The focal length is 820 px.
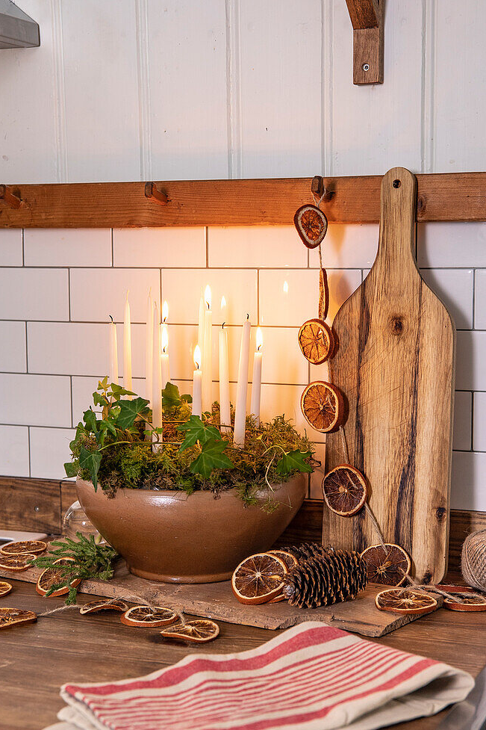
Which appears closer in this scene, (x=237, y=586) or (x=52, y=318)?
(x=237, y=586)

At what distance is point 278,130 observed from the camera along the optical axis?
48.5 inches

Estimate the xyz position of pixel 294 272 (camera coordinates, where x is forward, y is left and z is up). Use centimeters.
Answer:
(124, -8, 14)

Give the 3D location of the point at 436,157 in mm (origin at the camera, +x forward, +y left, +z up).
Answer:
(1161, -270, 290)

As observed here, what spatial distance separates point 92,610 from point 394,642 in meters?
0.37

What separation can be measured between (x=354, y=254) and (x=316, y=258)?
58 mm

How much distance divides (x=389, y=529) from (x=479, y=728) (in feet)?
1.36

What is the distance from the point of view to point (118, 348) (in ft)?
4.40

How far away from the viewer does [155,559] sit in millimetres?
1060

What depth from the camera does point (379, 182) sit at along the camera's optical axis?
1160mm

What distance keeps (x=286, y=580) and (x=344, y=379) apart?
0.31 m

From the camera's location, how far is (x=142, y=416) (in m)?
1.12

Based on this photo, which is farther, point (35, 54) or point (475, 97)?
point (35, 54)

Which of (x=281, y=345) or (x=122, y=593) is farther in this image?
(x=281, y=345)

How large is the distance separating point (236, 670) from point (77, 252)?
78cm

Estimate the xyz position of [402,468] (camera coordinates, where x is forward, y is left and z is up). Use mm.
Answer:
(1129, -218, -141)

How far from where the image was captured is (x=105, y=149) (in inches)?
52.4

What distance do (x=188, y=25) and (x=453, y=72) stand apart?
409 millimetres

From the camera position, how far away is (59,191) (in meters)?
1.33

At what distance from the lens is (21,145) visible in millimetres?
1375

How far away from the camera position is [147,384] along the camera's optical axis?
45.7 inches
